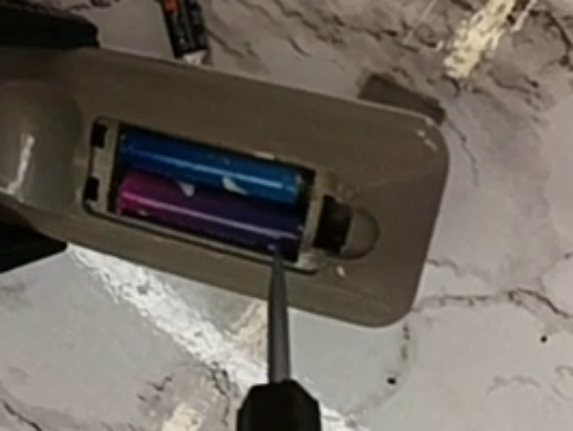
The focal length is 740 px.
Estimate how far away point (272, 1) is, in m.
0.21
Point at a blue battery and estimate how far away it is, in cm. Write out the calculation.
Pixel: (145, 151)
Edges: (120, 145), (304, 190)
Apparent size = √((304 − 120)² + (190 − 145)²) = 189 px
True size ≈ 4.2 cm
Distance = focal length × true size ÷ apparent size = 740 × 4.2 ÷ 189 = 16.4 cm
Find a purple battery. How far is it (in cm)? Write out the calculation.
Pixel: (259, 227)
Edges: (117, 191), (301, 235)
Apparent size = √((301 − 117)² + (235 − 191)²) = 189 px
True size ≈ 4.3 cm
Distance = focal length × true size ÷ apparent size = 740 × 4.3 ÷ 189 = 16.8 cm
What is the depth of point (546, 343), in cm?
19.3
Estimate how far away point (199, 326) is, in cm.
21.6
